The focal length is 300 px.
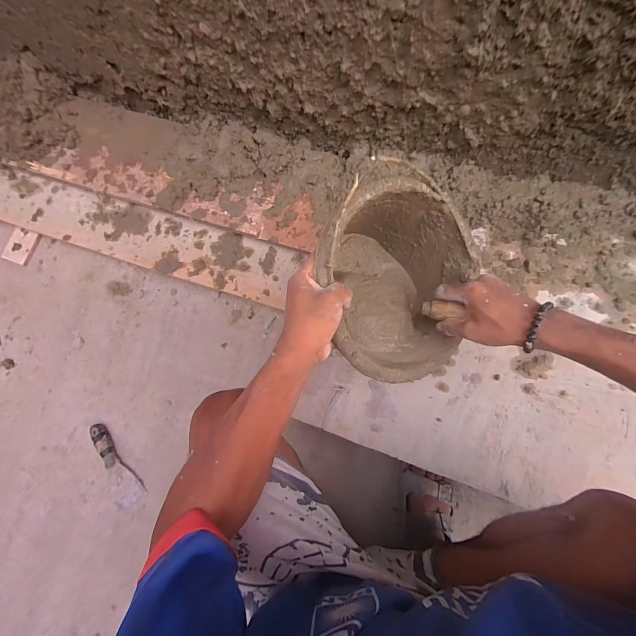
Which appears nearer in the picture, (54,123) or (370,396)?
(370,396)

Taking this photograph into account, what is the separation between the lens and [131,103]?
784 mm

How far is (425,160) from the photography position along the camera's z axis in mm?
647

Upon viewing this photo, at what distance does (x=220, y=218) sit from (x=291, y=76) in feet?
1.024

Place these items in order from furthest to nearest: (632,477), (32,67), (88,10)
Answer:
1. (32,67)
2. (88,10)
3. (632,477)

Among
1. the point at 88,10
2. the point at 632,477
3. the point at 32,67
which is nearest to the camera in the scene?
the point at 632,477

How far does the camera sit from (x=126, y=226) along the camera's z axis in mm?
744

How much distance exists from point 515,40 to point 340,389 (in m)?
0.586

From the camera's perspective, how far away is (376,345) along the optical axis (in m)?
0.420

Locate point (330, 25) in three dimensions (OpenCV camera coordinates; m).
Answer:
(0.020, -0.462, 0.478)

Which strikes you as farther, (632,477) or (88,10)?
(88,10)

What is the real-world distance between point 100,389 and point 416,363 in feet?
2.457

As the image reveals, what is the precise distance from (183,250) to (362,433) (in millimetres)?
574

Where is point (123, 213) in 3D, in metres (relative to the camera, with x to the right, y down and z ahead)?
(-0.478, -0.257, 0.744)

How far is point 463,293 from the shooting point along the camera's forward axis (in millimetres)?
363

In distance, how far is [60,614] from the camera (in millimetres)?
591

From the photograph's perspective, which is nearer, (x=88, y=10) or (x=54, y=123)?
(x=88, y=10)

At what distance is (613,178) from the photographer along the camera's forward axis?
56.1cm

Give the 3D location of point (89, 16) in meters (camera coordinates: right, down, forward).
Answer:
(-0.453, -0.597, 0.597)

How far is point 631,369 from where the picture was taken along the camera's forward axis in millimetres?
277

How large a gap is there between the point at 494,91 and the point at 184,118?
68.9 centimetres

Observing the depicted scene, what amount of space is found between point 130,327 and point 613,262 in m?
1.022

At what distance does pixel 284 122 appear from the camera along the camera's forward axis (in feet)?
2.234
